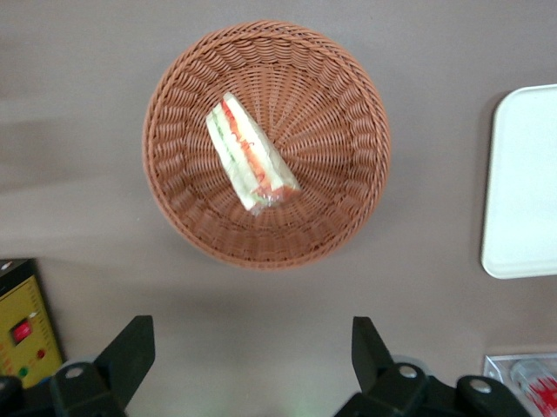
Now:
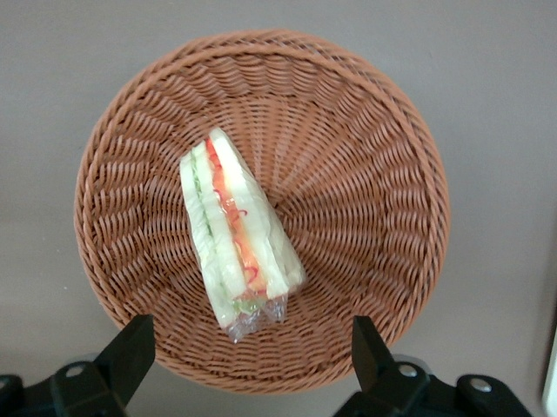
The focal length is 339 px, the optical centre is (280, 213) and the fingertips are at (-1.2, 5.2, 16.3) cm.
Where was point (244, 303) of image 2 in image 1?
[259, 195]
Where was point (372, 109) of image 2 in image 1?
[330, 65]
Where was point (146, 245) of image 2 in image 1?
[189, 181]
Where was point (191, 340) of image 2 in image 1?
[229, 241]
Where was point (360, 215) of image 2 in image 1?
[333, 142]
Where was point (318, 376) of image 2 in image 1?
[316, 252]
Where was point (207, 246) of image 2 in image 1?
[232, 166]
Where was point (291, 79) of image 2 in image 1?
[273, 51]
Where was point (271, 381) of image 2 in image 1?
[285, 260]
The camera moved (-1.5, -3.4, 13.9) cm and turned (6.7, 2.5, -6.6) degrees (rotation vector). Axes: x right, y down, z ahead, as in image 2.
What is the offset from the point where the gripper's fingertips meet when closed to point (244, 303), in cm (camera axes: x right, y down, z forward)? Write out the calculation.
Match in image 1: (259, 195)
Lens distortion: small
Corrected for the turn = (259, 195) rotated by (-6.7, -2.5, 6.6) degrees = (244, 231)
Shift in y = 231 − 303 = -72 px
Pixels from centre = 231 − 213 = 18 px
Depth = (focal length × move down − pixels from centre × move ahead) / shift = (339 × (-3.4) − 18 × 13.9) / (-72) = (-1152.6 − 250.2) / (-72) = -1402.8 / (-72) = 19.5 cm
Right of the camera = (x − centre x) × depth / focal length = (244 − 280) × 19.5 / 339 = -2.1 cm
Down from the camera = (y − centre y) × depth / focal length = (303 − 213) × 19.5 / 339 = 5.2 cm
From the fingertips = (right, down, depth) − fingertips = (-2.1, 5.2, 19.5) − (-1.2, 5.2, 16.3) = (-0.9, 0.0, 3.2) cm
Would closing now pinch that exact spot? no
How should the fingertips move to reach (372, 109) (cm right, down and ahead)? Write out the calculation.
Match in image 1: (330, 65)
Lens distortion: small
Corrected for the turn = (330, 65) rotated by (-6.7, -2.5, 6.6) degrees = (327, 116)
Shift in x = 327 − 372 = -45 px
Pixels from centre = 327 − 280 = 47 px
Depth = (focal length × move right − pixels from centre × move ahead) / shift = (339 × (-1.5) − 47 × 13.9) / (-45) = (-508.5 − 653.3) / (-45) = -1161.8 / (-45) = 25.8 cm
Right of the camera = (x − centre x) × depth / focal length = (372 − 280) × 25.8 / 339 = 7.0 cm
Down from the camera = (y − centre y) × depth / focal length = (109 − 213) × 25.8 / 339 = -7.9 cm
From the fingertips = (right, down, depth) − fingertips = (7.0, -7.9, 25.8) − (-1.2, 5.2, 16.3) = (8.2, -13.1, 9.5) cm
Would closing now pinch that exact spot? no
